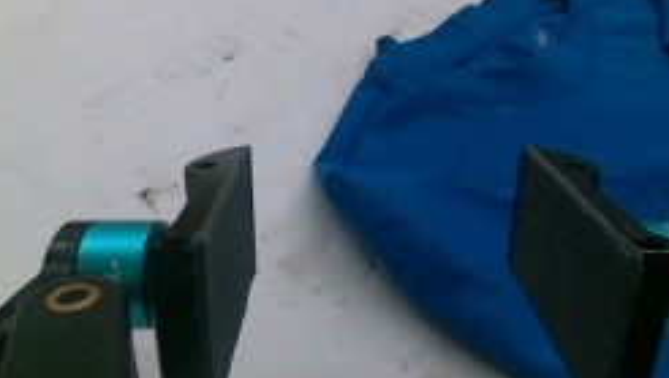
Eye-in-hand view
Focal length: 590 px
Question: Answer this for the image: point (x=624, y=82) closer to the camera than point (x=235, y=229)? (Y/N)
Answer: N

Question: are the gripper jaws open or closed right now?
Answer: Open

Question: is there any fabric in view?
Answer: Yes, there's some.

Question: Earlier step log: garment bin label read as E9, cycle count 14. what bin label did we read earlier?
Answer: E9

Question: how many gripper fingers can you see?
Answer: Two gripper fingers are in view.

Question: Give me the depth of point (x=273, y=208). (in centimeters) Leave out the unit.
Answer: 18.8

